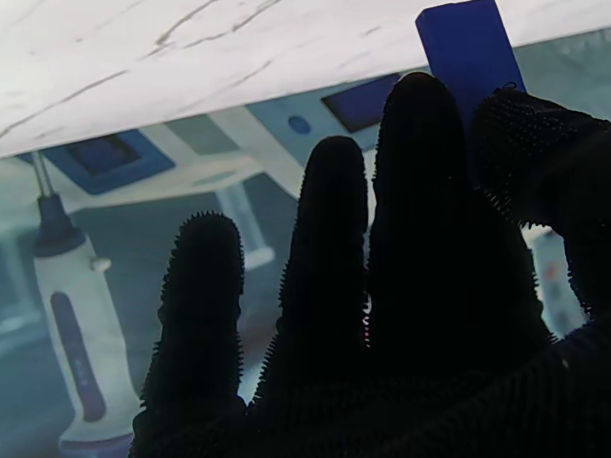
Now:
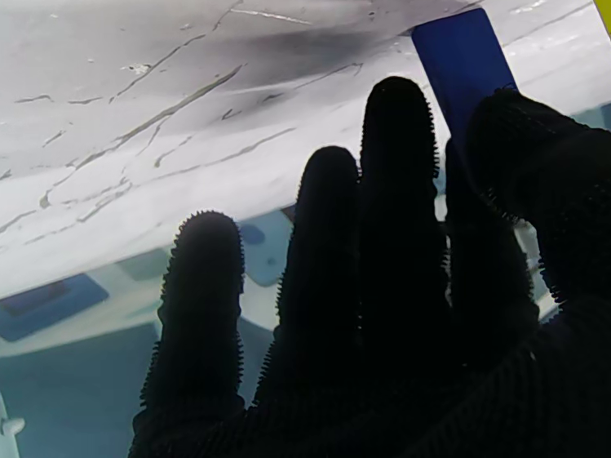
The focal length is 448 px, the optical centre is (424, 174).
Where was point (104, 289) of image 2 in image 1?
[170, 158]
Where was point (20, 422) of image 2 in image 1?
[107, 261]
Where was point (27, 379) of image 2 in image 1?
[110, 227]
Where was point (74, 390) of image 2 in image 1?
[151, 240]
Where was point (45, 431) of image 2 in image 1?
[128, 271]
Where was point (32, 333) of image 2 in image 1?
[111, 190]
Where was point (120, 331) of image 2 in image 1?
[187, 195]
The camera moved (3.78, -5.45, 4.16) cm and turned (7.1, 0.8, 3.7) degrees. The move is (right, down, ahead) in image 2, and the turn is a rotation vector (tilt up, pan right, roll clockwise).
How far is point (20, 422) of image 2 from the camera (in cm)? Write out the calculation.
Match in image 1: (107, 261)
Lens distortion: too large to triangulate
Estimated depth ≈ 38.4 cm
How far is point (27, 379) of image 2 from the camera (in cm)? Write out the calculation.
Match in image 1: (110, 227)
Lens distortion: too large to triangulate
Estimated depth ≈ 40.0 cm
